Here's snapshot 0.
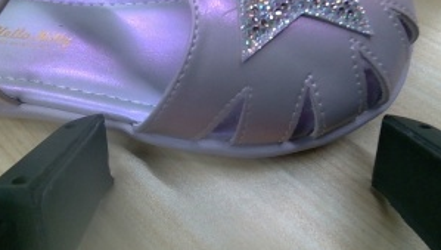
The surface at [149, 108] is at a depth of 99 millimetres.
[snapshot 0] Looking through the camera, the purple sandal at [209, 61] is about 75 millimetres away.
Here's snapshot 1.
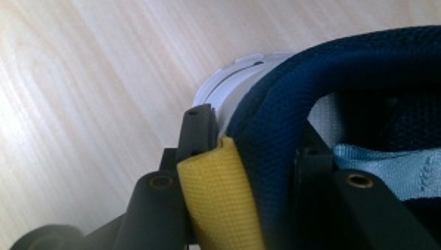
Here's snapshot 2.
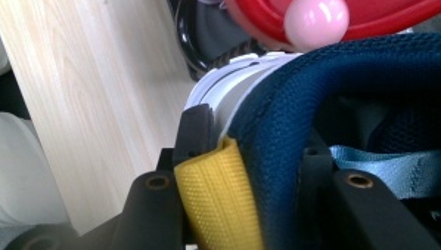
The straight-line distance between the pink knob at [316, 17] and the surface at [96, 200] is 422 millimetres.
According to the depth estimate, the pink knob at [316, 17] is 155 millimetres from the camera.
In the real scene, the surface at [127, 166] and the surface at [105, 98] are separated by 106 millimetres, point to point.
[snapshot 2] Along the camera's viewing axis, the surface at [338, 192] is 71 millimetres out.
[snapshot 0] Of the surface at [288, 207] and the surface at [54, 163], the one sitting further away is the surface at [288, 207].
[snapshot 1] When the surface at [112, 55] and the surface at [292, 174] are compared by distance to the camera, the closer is the surface at [292, 174].
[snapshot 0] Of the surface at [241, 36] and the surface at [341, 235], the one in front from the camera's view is the surface at [241, 36].
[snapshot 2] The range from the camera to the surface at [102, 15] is 452 millimetres.
